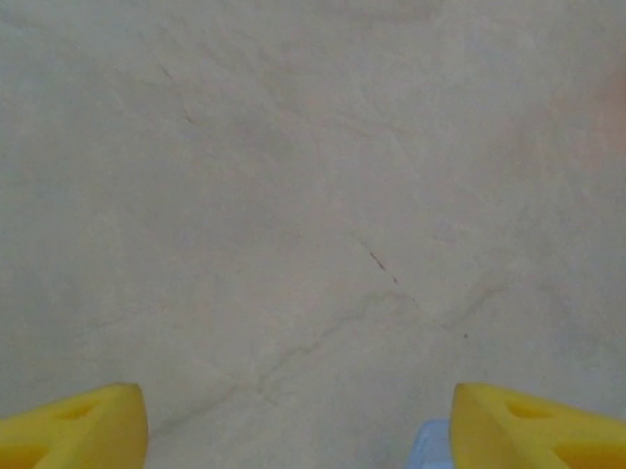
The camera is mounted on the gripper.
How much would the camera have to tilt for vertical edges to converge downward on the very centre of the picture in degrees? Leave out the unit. 28
